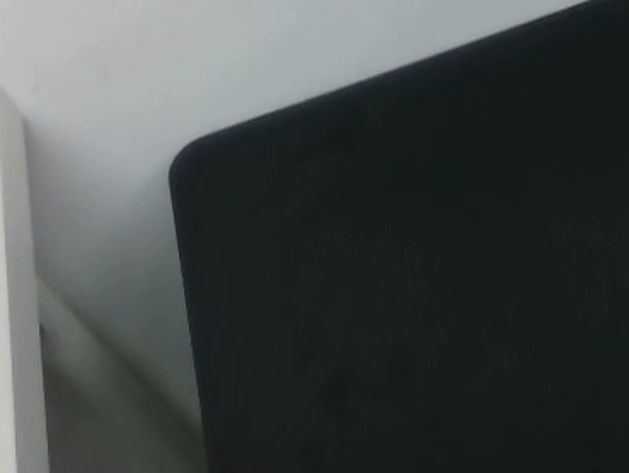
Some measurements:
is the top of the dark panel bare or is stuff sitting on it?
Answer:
bare, as far as visible
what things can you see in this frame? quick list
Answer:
dark rounded-corner panel, pale surface, white edge strip
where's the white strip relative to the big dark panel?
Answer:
The white strip is to the left of the dark panel.
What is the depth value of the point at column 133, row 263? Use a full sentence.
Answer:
The point at column 133, row 263 has a depth from the camera of 850 millimetres.
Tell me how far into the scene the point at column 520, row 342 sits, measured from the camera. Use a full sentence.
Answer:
In this image, the depth of the point at column 520, row 342 is roughly 585 millimetres.
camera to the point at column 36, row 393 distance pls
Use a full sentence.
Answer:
The point at column 36, row 393 has a depth from the camera of 574 millimetres.
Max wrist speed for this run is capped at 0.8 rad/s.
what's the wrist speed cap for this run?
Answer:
0.8 rad/s
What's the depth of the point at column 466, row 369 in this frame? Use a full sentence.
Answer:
The point at column 466, row 369 lies at roughly 585 millimetres from the camera.
